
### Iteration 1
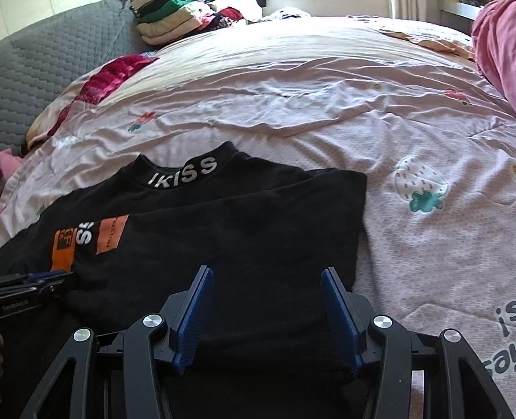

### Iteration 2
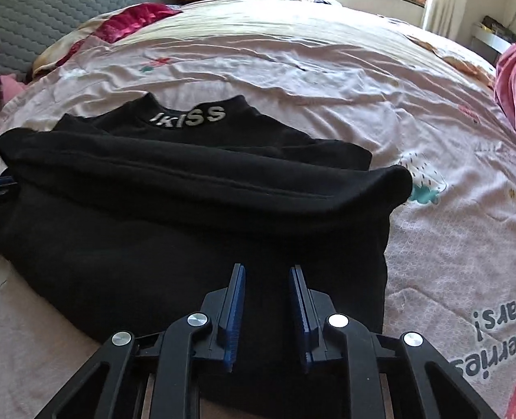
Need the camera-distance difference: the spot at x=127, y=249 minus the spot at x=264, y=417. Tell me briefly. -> Around 0.045 meters, I think.
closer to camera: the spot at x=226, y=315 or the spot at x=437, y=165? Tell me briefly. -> The nearer one is the spot at x=226, y=315.
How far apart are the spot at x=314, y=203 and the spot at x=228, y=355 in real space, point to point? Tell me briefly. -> I get 0.089 meters.
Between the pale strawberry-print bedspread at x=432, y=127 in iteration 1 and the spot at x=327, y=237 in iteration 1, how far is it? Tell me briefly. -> Somewhere around 0.231 meters.
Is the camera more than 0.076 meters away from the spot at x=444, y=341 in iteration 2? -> yes
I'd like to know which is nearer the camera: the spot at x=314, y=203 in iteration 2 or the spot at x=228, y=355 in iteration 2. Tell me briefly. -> The nearer one is the spot at x=228, y=355 in iteration 2.
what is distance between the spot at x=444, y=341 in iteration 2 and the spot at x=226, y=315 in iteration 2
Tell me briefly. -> It comes to 0.143 meters.
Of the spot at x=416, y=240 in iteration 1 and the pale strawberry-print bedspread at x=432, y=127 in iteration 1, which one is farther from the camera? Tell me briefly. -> That's the pale strawberry-print bedspread at x=432, y=127 in iteration 1.
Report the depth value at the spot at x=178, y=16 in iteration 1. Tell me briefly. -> Its depth is about 1.298 meters.
